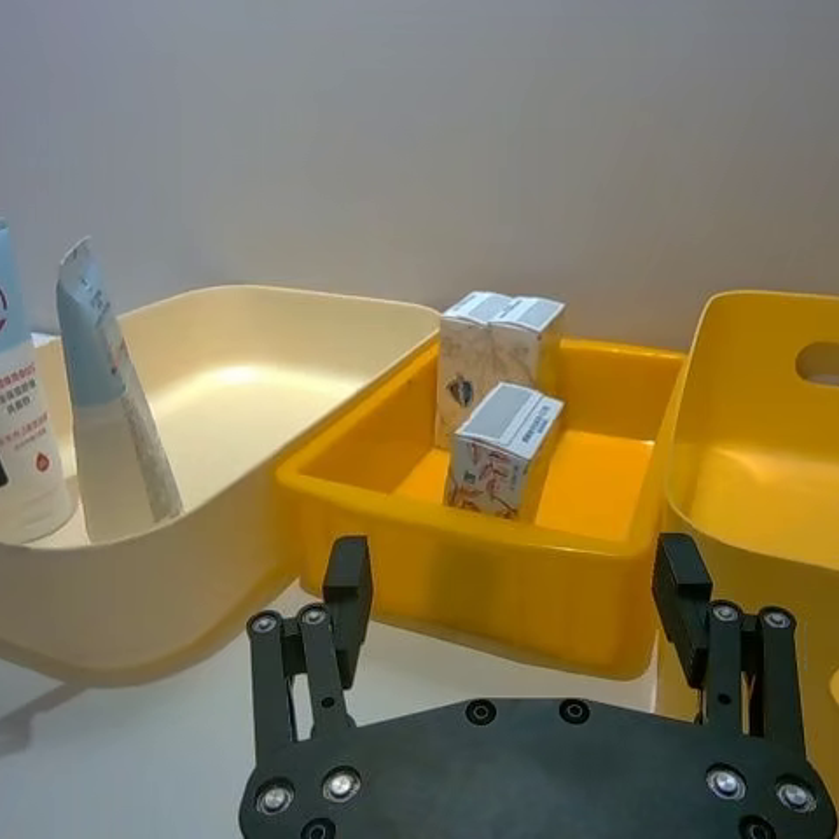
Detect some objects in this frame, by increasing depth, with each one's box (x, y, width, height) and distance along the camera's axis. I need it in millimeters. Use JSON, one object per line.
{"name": "small white box", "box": [446, 383, 117, 138], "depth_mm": 288}
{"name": "yellow plastic basket", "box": [276, 341, 406, 337], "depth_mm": 288}
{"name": "blue white tube", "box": [56, 239, 126, 305], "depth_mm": 329}
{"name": "small white box", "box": [489, 297, 76, 98], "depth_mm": 422}
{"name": "small white box", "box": [435, 290, 77, 159], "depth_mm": 452}

